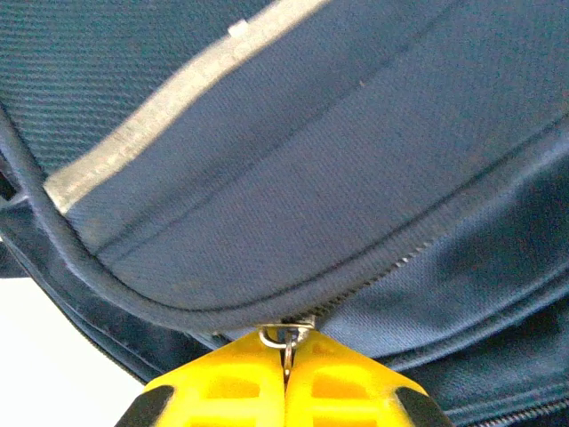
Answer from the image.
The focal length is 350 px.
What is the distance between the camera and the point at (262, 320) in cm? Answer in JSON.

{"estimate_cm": 7.9}

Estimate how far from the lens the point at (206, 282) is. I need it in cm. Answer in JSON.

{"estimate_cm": 8.2}

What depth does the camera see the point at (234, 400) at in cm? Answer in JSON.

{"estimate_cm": 6.0}

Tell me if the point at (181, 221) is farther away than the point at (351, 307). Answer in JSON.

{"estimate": false}

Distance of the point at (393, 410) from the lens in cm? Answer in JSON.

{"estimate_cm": 5.7}

